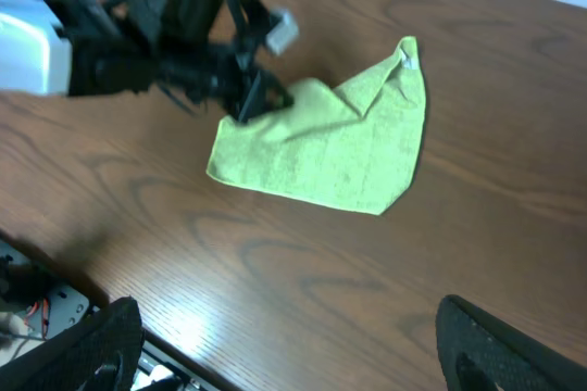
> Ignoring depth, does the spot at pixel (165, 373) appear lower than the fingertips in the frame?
yes
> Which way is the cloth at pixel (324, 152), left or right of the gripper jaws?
right
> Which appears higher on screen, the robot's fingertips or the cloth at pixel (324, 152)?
the cloth at pixel (324, 152)
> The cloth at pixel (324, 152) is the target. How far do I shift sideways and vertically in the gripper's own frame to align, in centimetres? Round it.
right 6cm, down 9cm
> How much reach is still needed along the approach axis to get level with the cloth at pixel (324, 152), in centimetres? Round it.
43cm
